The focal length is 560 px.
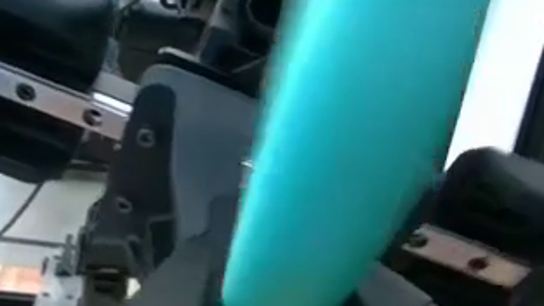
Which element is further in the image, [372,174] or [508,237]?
[508,237]

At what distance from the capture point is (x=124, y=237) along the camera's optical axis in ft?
0.510

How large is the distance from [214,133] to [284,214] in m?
0.071

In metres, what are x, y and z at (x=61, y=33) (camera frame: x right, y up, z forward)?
(-0.057, 0.032, 0.146)

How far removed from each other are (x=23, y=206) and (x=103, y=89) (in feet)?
10.590

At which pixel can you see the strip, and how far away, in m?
(362, 101), 0.064 m

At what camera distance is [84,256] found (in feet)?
2.183

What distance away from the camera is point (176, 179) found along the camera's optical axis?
0.130 m

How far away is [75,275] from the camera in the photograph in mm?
750

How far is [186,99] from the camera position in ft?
0.455

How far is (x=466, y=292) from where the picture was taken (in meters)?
0.180

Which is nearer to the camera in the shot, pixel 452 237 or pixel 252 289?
pixel 252 289

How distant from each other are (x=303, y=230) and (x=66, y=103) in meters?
0.107

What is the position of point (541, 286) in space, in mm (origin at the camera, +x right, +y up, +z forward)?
(76, -38, 171)

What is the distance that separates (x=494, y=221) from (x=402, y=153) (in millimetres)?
112

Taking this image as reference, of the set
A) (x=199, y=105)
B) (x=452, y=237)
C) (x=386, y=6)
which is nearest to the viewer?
(x=386, y=6)

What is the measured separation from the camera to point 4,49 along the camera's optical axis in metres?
0.153

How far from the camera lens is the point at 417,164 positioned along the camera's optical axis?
2.64 inches
